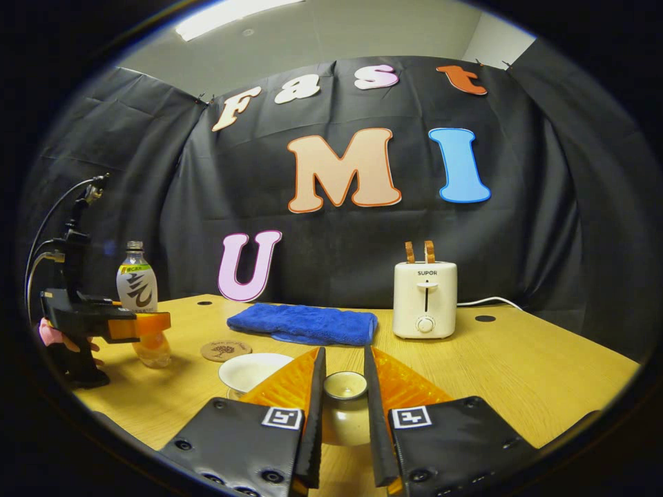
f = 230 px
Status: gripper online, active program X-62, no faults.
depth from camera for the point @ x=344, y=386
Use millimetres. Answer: 103
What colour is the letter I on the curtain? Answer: The letter I is blue.
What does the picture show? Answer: A fisheye view of a gripper around a small cup on a wooden table, with a bowl, a folded cloth, a bottle, a toaster and a dark curtain with letters behind.
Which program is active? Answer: Program X-62.
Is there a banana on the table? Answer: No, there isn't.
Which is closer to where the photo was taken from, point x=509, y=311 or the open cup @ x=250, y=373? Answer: open cup @ x=250, y=373
